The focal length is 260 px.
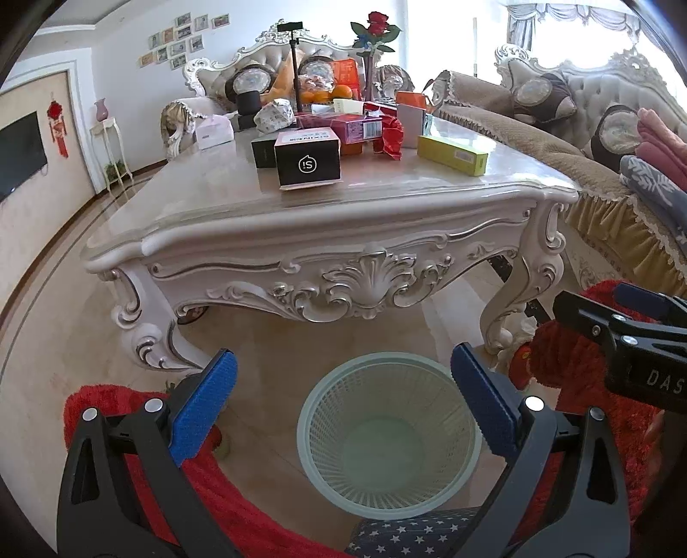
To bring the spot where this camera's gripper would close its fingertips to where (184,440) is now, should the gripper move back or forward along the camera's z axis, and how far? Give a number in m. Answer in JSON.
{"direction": "back", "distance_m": 0.069}

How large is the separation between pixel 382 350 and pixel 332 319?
31.7 cm

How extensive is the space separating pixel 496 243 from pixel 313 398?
36.8cm

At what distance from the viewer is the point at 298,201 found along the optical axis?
23.9 cm

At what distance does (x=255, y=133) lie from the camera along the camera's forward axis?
566 millimetres

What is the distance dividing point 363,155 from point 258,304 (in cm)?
24.5

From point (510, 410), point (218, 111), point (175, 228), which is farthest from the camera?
point (218, 111)

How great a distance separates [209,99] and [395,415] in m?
2.27

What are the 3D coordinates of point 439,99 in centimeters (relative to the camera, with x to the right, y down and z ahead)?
(59.9, -111.6, 129.0)

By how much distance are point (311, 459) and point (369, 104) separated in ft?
1.72

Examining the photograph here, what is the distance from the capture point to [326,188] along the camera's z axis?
0.24m

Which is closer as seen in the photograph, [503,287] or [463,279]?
[503,287]

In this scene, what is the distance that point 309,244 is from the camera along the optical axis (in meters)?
0.28

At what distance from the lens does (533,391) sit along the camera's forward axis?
49.8 centimetres

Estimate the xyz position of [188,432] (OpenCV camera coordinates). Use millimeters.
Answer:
(-51, 51, 65)

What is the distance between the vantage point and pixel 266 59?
154.7cm

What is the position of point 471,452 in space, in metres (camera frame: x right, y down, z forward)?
(0.167, 0.226, 0.259)

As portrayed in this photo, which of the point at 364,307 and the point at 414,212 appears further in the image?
the point at 364,307

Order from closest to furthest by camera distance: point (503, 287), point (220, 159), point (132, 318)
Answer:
point (132, 318), point (220, 159), point (503, 287)

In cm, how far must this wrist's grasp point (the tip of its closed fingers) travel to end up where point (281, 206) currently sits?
15.9

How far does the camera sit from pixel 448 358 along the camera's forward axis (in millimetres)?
610

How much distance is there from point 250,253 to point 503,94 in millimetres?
1919

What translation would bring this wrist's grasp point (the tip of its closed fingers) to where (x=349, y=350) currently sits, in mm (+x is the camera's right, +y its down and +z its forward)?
(15, 145, 517)

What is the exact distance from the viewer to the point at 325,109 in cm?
41.5

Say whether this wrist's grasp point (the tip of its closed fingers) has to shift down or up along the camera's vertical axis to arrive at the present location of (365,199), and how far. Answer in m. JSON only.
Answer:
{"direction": "up", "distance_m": 0.110}

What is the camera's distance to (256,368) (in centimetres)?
61.5
